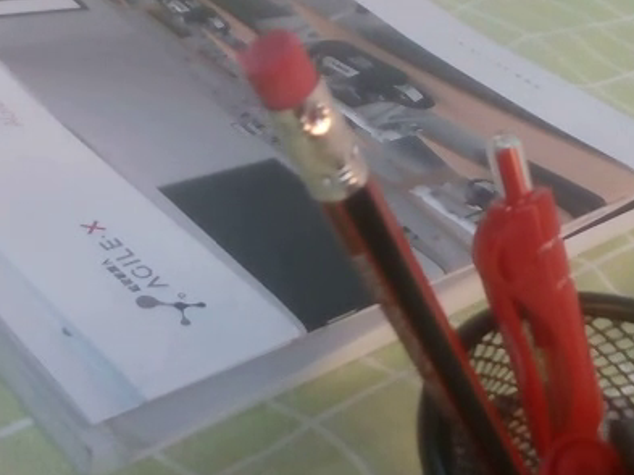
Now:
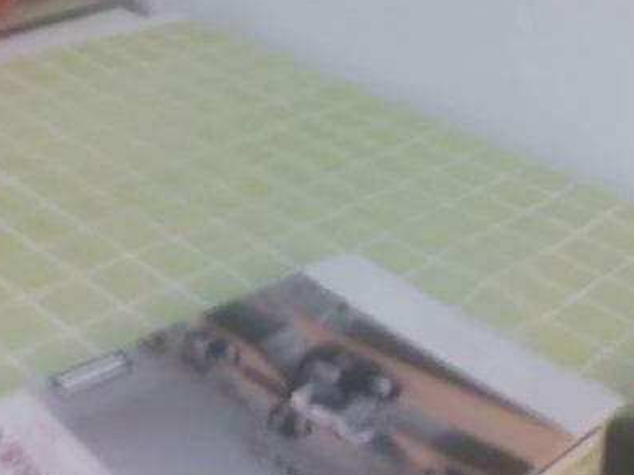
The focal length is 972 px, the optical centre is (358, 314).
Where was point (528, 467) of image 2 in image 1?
[600, 203]
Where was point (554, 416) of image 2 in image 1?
[625, 157]
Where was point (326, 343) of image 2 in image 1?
[340, 41]
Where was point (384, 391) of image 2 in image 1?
[412, 100]
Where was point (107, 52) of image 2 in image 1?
out of view
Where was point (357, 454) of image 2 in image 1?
[379, 152]
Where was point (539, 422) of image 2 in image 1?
[607, 161]
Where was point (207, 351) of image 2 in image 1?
[186, 17]
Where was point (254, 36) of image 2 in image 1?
out of view
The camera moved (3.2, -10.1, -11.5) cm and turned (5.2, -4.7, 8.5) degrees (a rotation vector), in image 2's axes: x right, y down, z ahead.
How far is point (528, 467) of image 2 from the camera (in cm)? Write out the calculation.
Match in image 1: (600, 203)
Lens distortion: small
Corrected for the turn = (600, 203) rotated by (-5.2, 4.7, -8.5) degrees = (671, 249)
Disparity in y = 249 - 467 = -218 px
Pixels from centre = 249 - 314 = -65 px
Depth = (focal length × move down - pixels from centre × move ahead) / disparity = (972 × (-10.1) - (-65) × (-11.5)) / (-218) = (-9817.2 - 747.5) / (-218) = -10564.7 / (-218) = 48.5 cm
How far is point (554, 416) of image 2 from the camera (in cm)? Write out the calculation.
Match in image 1: (625, 157)
Lens distortion: small
Corrected for the turn = (625, 157) rotated by (-5.2, 4.7, -8.5) degrees = (688, 199)
Disparity in y = 199 - 416 = -217 px
Pixels from centre = 199 - 314 = -115 px
Depth = (focal length × move down - pixels from centre × move ahead) / disparity = (972 × (-10.1) - (-115) × (-11.5)) / (-217) = (-9817.2 - 1322.5) / (-217) = -11139.7 / (-217) = 51.3 cm
